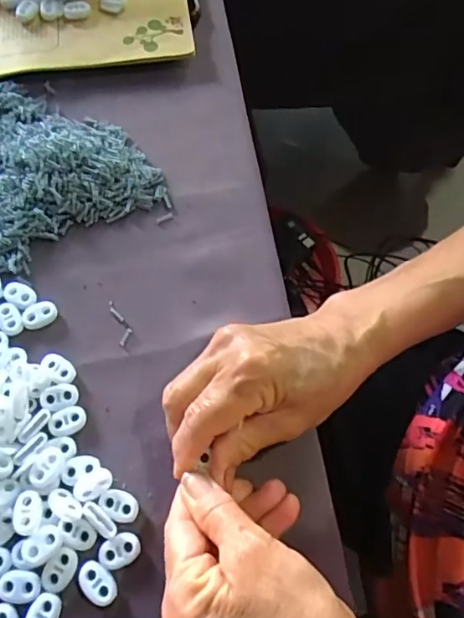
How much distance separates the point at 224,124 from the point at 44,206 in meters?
0.148

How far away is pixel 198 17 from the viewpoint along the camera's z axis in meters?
0.428

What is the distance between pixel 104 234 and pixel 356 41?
1.413 ft

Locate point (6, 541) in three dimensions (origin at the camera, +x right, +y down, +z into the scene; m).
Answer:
(-0.122, 0.125, 0.286)

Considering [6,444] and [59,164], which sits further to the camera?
[59,164]

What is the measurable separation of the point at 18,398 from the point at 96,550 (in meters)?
0.094

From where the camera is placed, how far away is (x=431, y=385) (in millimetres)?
431

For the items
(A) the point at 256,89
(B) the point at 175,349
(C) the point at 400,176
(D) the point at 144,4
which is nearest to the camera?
(B) the point at 175,349

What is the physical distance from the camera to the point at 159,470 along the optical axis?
1.013 feet

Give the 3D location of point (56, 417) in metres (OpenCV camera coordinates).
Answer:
(-0.103, 0.064, 0.310)

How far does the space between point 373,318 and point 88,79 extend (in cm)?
28.8

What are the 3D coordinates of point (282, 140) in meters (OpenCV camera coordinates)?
(0.095, -0.326, 1.028)

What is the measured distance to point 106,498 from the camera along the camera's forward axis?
0.296 m

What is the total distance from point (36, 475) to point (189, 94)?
0.970 ft

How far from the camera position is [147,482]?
306 millimetres

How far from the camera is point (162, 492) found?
30.5 cm

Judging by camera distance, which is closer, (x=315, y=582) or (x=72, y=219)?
(x=315, y=582)

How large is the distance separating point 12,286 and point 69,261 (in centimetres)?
4.1

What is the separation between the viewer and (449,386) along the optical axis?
0.396 meters

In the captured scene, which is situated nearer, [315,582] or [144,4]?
[315,582]

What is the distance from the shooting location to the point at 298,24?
0.593 meters

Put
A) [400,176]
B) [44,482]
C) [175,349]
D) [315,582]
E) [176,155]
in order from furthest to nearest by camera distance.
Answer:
[400,176]
[176,155]
[175,349]
[44,482]
[315,582]

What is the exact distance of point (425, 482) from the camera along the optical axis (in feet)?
1.110
